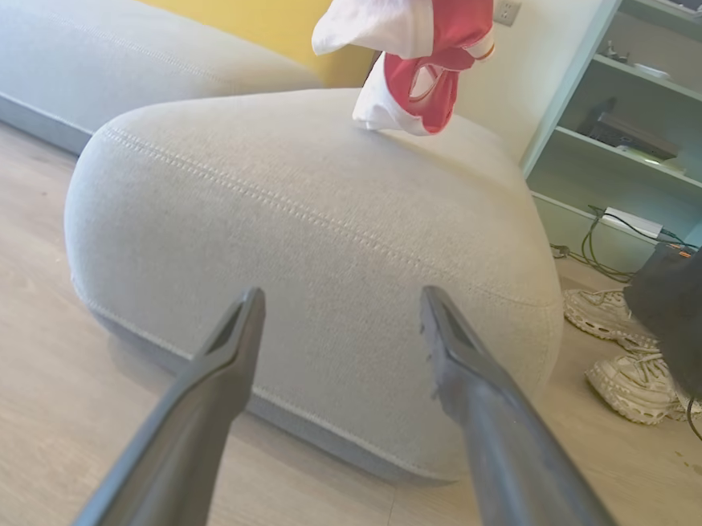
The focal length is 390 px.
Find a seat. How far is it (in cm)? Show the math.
Position in the image: (324, 238)
Endpoints: (95, 135), (554, 364)
Size in pixels = sqrt((554 - 95)^2 + (364 - 135)^2) = 513 px
Physical size: about 52.5 cm
Depth = focal length * physical size / size in pixels = 390 * 52.5 / 513 = 39.9 cm
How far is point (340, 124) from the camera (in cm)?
54.1
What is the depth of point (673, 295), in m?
0.907
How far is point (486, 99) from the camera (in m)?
1.619
